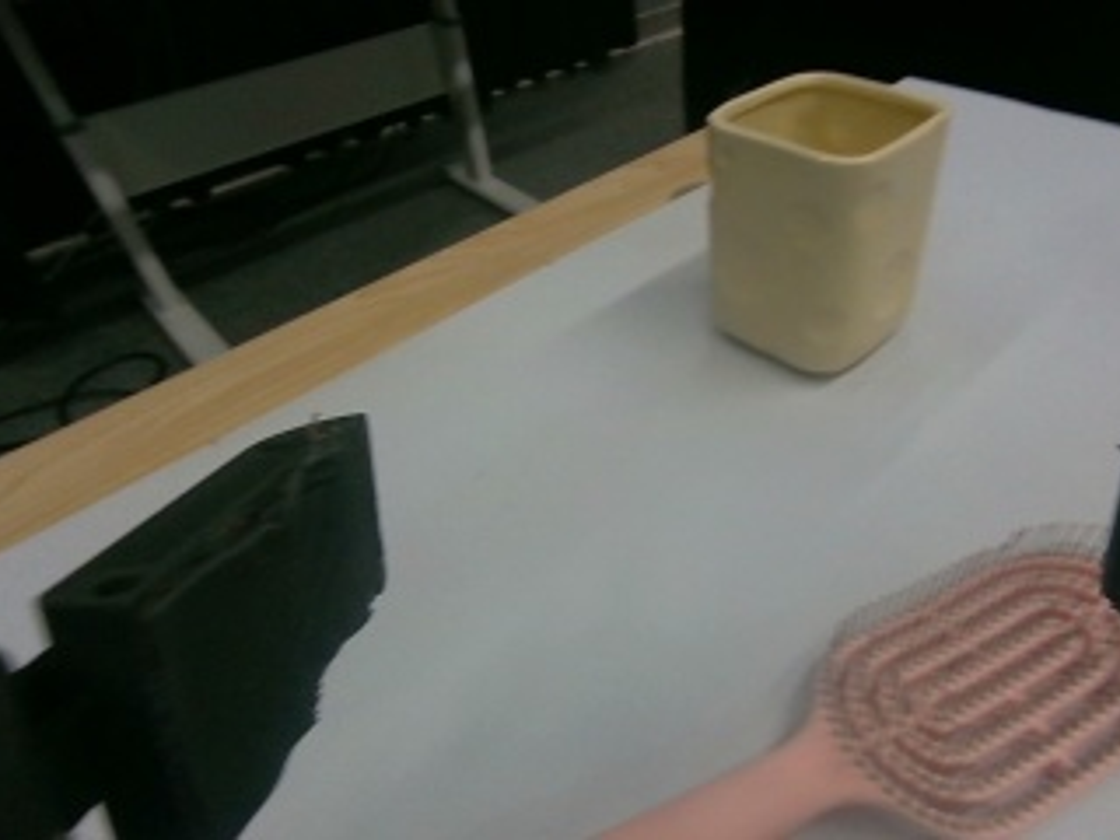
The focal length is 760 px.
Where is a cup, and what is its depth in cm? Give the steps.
Position in the image: (810, 278)
Edge pixels: (780, 359), (837, 74)
Span in the image = √((837 - 780)² + (359 - 74)²) = 291 px
Physical span ≈ 13.4 cm
Distance from the camera = focal length · physical span / span in the image = 760 · 13.4 / 291 = 35.0 cm
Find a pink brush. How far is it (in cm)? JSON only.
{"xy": [988, 691], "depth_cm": 22.8}
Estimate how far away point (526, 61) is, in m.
2.27
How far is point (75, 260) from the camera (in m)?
1.64
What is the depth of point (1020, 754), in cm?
21.7
